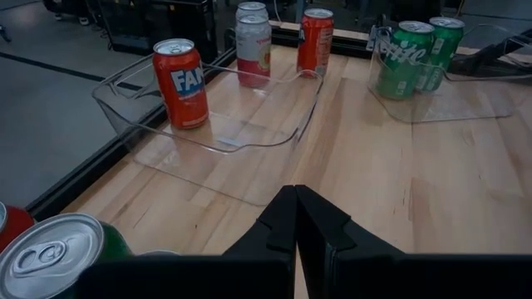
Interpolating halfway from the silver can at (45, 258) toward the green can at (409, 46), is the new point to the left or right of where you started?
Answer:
right
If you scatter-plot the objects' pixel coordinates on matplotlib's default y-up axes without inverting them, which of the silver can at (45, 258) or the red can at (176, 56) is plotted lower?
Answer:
the red can
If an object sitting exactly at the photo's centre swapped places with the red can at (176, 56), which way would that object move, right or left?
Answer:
left
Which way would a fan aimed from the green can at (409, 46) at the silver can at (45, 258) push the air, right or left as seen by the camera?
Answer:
left
